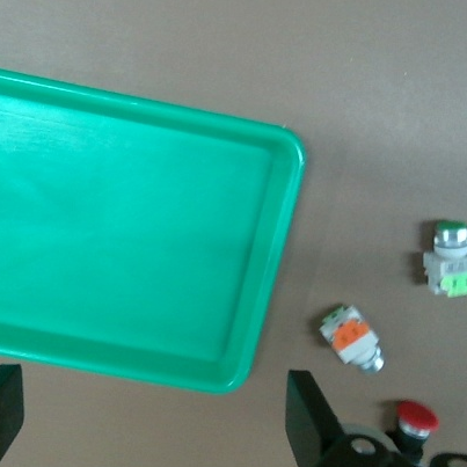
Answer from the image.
Give a pixel on the green-block button, and its distance along the optical axis in inches.
x=453, y=261, 15.5 inches
Can you see a green tray?
Yes
Locate an orange-block button with one point.
x=352, y=337
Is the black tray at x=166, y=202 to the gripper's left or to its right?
Can't see any black tray
